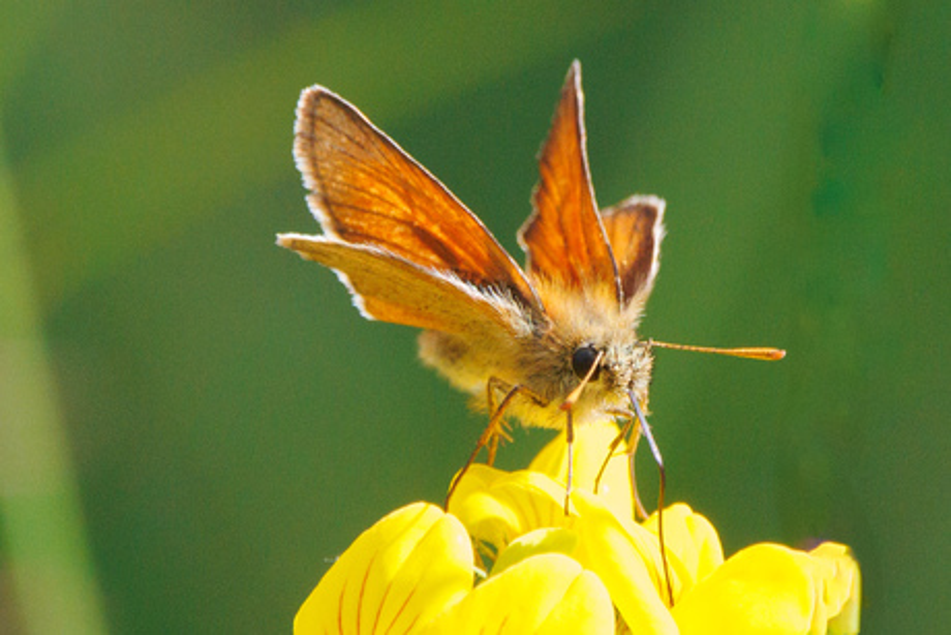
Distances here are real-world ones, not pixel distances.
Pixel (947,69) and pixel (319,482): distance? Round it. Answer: 3 centimeters
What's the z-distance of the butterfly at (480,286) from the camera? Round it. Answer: 7 centimeters
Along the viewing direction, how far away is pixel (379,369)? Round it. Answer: 8 centimeters
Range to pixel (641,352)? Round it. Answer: 7 centimeters
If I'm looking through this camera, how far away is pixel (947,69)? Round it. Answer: 7 centimeters
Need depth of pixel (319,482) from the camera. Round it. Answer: 8 centimeters
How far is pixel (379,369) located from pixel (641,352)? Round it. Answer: 2 centimeters
